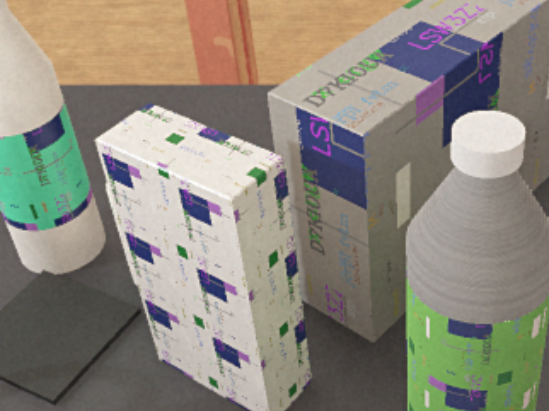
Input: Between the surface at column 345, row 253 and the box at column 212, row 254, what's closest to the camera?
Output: the box at column 212, row 254
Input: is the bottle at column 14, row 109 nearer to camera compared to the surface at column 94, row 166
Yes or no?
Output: yes
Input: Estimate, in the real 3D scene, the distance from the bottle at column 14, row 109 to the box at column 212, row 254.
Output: 17.8 centimeters
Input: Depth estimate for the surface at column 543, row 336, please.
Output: 41.4 centimeters
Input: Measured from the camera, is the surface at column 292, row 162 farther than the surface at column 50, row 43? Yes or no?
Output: no
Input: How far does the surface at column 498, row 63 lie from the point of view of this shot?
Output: 51.5 centimeters
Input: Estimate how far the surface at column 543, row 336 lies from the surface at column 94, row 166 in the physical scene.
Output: 41.0 centimeters
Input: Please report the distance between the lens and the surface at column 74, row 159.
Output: 58.4 centimeters
